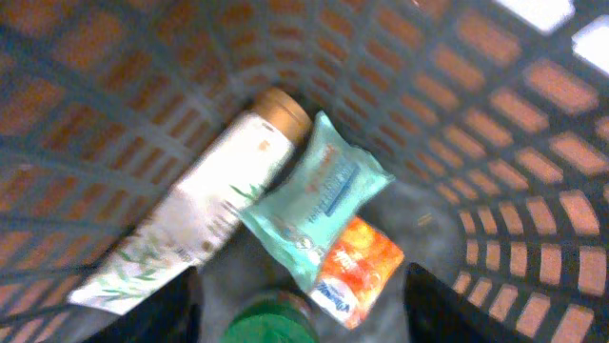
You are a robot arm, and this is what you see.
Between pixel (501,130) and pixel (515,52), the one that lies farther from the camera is pixel (501,130).
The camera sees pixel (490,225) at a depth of 226 mm.
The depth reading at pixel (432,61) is 156 mm.
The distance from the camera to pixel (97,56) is 129 mm.
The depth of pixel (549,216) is 178 mm.
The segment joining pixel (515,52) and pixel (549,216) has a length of 108 mm.
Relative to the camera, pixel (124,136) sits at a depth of 172 mm.
